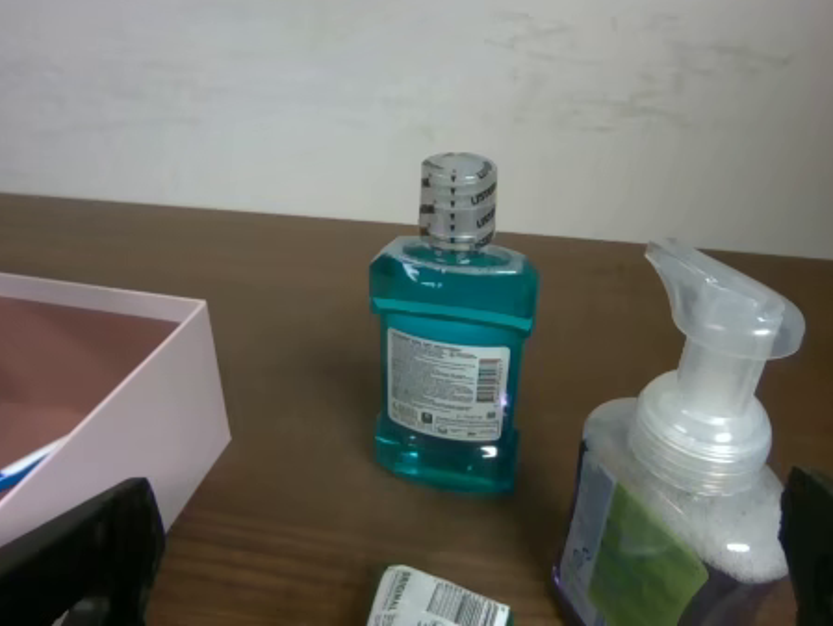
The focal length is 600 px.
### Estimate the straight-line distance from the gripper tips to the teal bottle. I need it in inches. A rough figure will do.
I estimate 7 inches.

